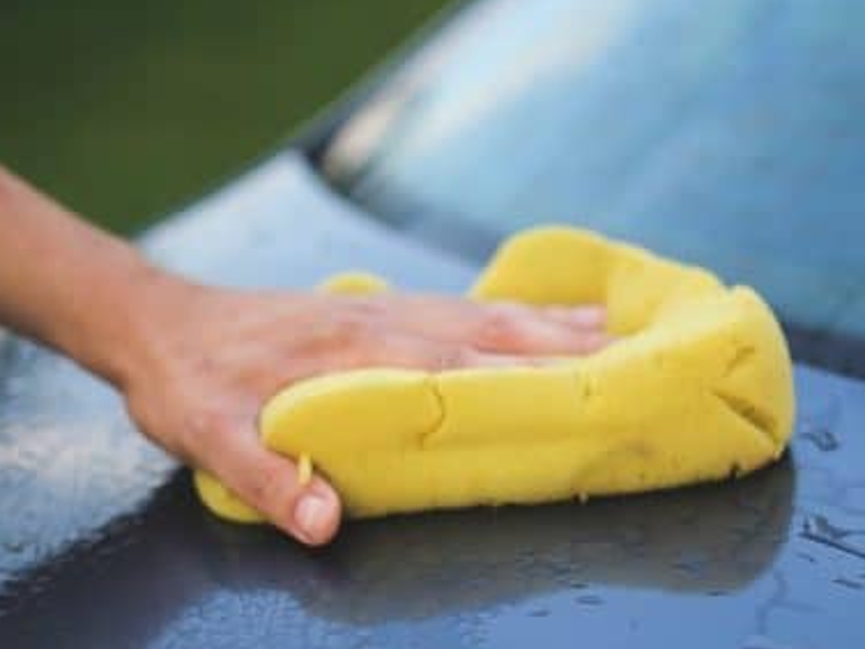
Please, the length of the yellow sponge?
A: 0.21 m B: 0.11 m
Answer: A
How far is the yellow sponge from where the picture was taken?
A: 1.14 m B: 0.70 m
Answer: B
